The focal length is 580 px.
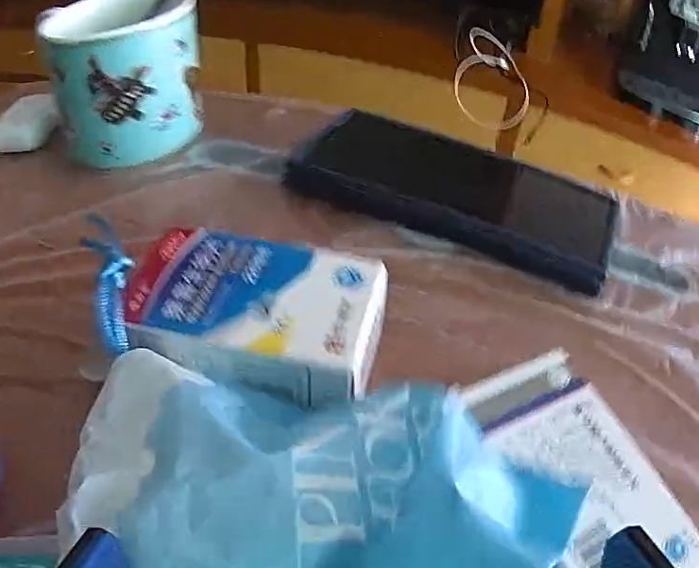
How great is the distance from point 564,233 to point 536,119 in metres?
0.912

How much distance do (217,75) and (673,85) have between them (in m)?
1.003

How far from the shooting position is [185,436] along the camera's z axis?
4.86 inches

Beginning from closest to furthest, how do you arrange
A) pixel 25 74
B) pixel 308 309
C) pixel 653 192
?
pixel 308 309 < pixel 653 192 < pixel 25 74

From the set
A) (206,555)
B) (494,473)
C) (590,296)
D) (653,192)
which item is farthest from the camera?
(653,192)

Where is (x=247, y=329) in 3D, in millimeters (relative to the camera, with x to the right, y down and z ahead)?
(-29, 12, 162)

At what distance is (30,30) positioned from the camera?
1.406 m

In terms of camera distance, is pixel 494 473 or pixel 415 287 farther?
pixel 415 287

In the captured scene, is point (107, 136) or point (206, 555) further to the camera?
point (107, 136)

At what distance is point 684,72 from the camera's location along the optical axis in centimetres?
99.8

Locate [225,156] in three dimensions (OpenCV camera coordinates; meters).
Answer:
(-0.066, -0.070, 0.304)

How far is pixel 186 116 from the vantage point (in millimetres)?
301

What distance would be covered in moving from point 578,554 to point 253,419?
3.94 inches

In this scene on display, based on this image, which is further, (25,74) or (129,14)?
(25,74)

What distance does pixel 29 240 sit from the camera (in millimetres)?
256

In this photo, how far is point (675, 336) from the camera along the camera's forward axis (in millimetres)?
231

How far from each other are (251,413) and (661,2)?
3.853 ft

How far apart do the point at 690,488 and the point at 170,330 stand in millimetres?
189

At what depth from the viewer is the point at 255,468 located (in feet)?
0.381

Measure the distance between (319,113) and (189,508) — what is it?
0.886ft

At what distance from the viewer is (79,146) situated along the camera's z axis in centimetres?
28.3

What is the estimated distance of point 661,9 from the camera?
93.6 centimetres

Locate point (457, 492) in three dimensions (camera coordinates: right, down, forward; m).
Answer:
(0.022, 0.043, 0.113)
